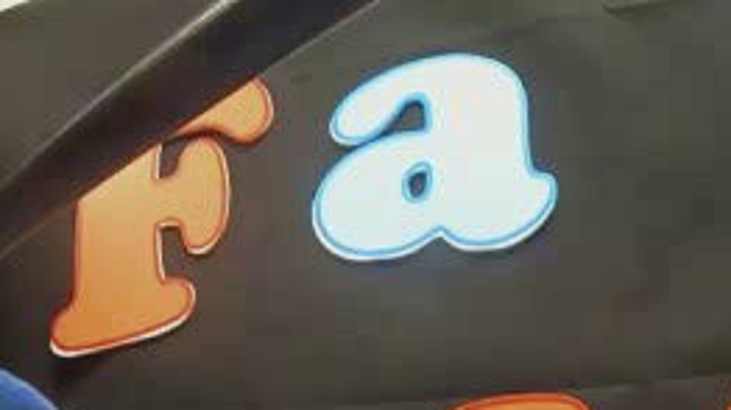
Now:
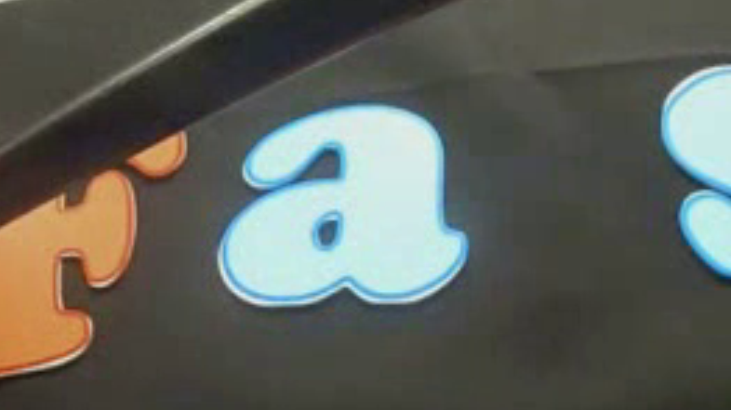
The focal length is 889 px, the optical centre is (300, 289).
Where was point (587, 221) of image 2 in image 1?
[674, 157]
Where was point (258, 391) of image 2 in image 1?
[360, 346]
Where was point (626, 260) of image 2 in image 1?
[716, 194]
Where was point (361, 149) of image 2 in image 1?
[444, 98]
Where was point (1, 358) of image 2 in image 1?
[107, 330]
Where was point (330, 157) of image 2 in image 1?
[415, 109]
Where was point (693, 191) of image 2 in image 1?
out of view
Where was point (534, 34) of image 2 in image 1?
out of view
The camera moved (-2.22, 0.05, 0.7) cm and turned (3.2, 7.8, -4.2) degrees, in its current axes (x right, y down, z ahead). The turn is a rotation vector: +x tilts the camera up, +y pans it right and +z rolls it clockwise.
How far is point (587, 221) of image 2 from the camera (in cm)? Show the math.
Same point in image 1: (674, 157)
Lens distortion: too large to triangulate
Estimated depth ≈ 77.4 cm
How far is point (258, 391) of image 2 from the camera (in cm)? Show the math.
Same point in image 1: (360, 346)
Lens distortion: too large to triangulate
Estimated depth ≈ 77.6 cm
